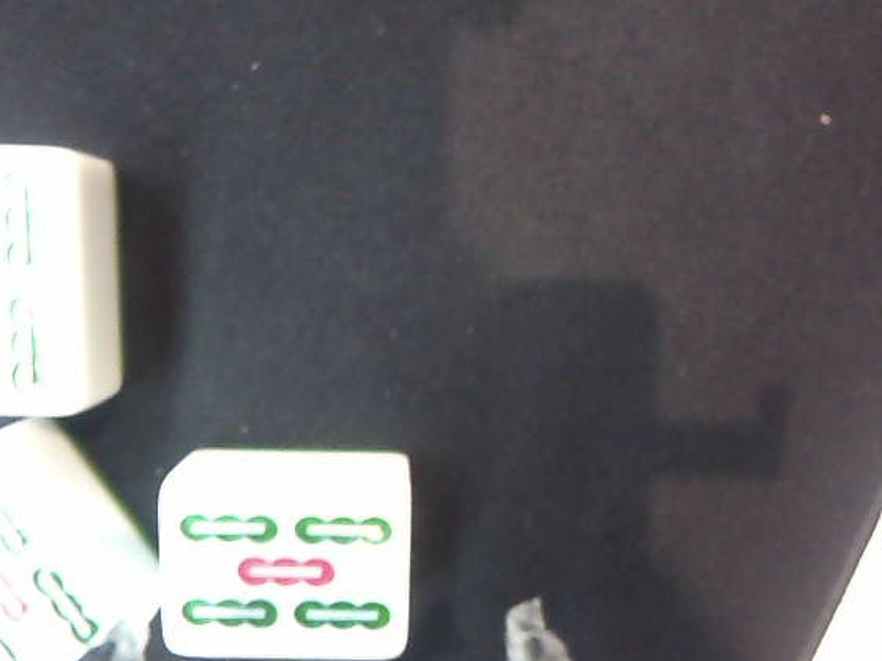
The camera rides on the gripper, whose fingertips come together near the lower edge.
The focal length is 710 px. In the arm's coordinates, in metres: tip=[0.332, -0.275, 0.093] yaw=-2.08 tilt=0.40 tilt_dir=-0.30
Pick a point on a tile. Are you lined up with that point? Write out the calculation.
Tile: pixel (287, 552)
Where the gripper would land: (358, 546)
Gap right in the picture ≈ -0.013 m
Gap up in the picture ≈ -0.001 m
Picture right, in the arm's axes = (cos(yaw), sin(yaw)) = (cos(-2.08), sin(-2.08)) = (-0.487, -0.873)
Picture up, in the arm's axes = (-sin(yaw), cos(yaw)) = (0.873, -0.487)
Move = gap right * picture right + gap up * picture up = -0.013 * (-0.487, -0.873) + (-0.001) * (0.873, -0.487) = (0.005, 0.012) m
Goal = tip + move = (0.332, -0.275) + (0.005, 0.012) = (0.337, -0.263) m
Length of the move = sqrt(0.005^2 + 0.012^2) = 0.013 m
Lined up (within 0.02 m)? 0.013 < 0.02, so yes
